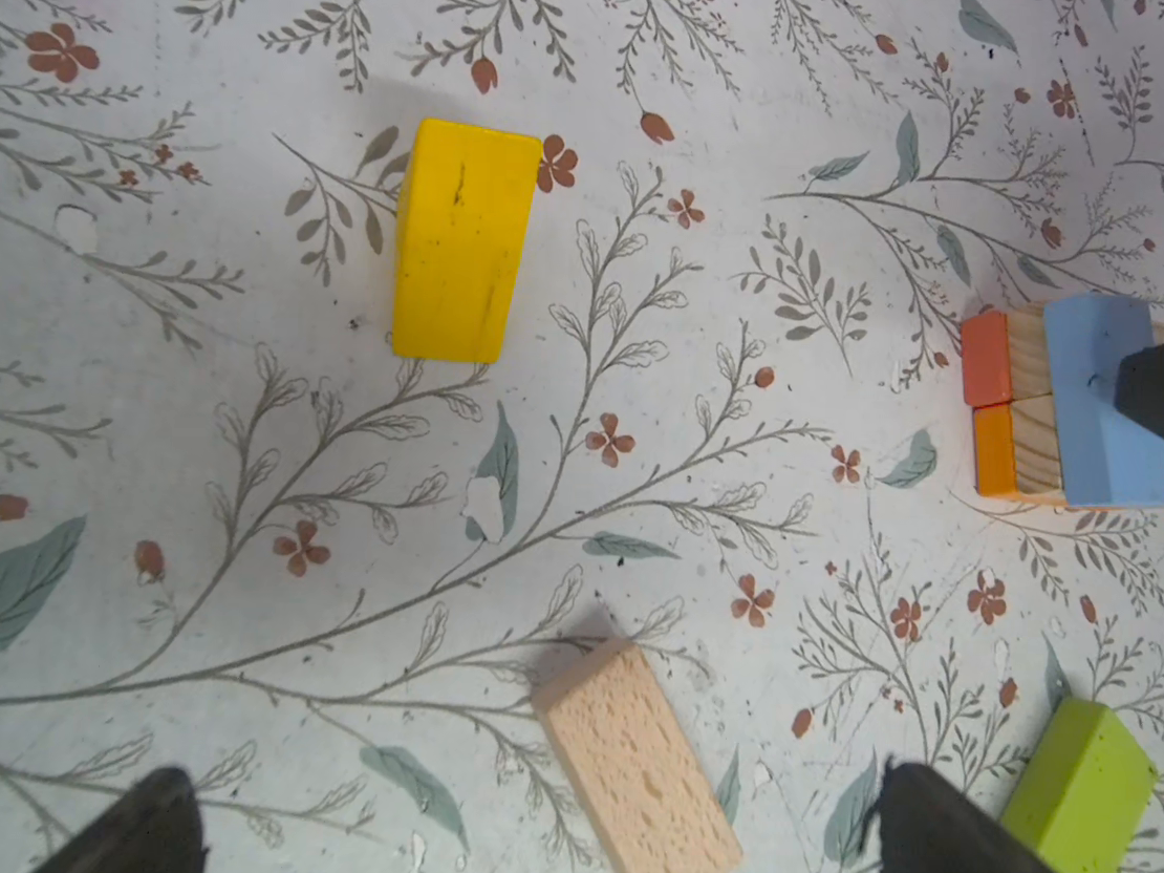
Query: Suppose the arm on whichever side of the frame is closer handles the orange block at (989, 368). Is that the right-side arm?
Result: Yes.
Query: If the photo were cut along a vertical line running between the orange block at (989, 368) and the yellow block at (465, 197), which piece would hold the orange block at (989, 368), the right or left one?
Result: Right.
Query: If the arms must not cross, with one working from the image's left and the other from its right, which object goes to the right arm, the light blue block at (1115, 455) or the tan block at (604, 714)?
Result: The light blue block.
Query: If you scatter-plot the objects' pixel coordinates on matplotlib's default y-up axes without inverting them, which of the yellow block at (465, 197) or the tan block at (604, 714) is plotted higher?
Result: The tan block.
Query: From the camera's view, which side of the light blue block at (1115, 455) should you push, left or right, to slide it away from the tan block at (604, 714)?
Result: Left.
